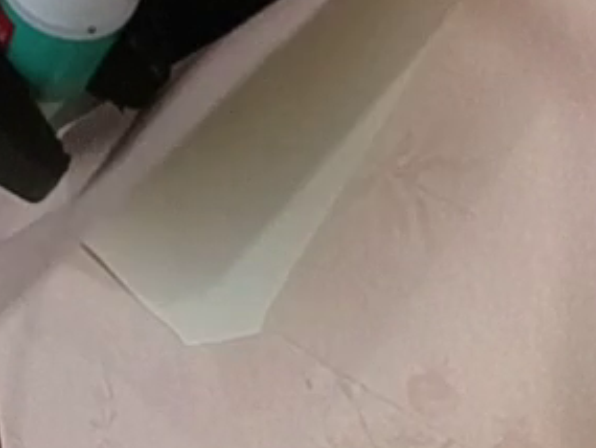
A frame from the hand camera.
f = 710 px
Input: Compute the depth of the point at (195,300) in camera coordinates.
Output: 118 millimeters.
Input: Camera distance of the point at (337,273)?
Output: 100 millimeters.
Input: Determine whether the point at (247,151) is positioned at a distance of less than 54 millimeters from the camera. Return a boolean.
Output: False
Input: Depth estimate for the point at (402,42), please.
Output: 94 millimeters.
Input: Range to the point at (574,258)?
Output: 79 millimeters.
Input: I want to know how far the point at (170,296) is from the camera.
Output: 121 millimeters.
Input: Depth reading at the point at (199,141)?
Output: 119 millimeters.
